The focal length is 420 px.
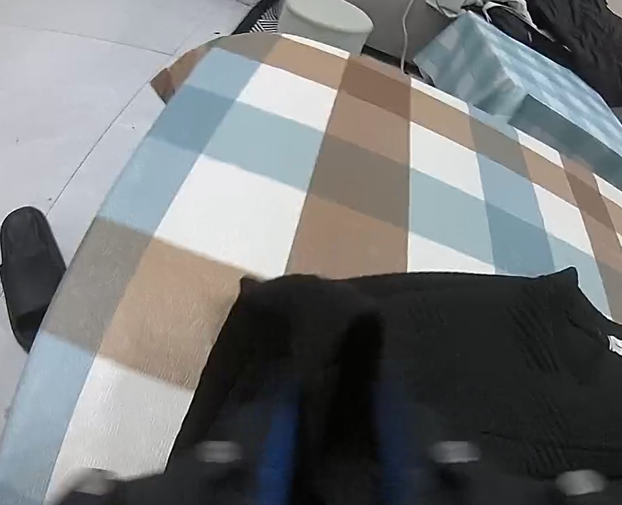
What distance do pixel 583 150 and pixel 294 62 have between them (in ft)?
3.283

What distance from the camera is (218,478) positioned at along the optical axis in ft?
0.234

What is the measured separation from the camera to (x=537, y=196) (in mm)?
371

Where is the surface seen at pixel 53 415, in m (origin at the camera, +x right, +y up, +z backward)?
(-0.109, -0.066, -0.142)

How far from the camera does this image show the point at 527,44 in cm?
129.8

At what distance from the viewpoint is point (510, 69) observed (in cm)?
96.1

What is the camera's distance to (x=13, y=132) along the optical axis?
2.836ft

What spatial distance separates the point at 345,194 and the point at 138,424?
19.0 cm

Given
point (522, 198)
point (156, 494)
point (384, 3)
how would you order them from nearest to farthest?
point (156, 494) → point (522, 198) → point (384, 3)

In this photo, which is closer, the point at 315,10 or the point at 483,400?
the point at 483,400

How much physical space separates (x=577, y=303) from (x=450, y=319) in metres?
0.131

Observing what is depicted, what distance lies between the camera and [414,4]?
1.373m

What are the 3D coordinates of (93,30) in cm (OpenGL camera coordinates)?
(-80.7, 82.1, -123.3)

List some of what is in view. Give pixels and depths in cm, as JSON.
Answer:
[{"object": "round stool", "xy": [323, 18], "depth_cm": 119.3}, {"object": "checked tablecloth", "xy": [319, 162], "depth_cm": 28.7}]

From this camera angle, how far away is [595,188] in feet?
1.483

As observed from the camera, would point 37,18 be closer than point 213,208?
No

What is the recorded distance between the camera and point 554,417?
0.197 m

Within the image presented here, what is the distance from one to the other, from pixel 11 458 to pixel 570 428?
283mm
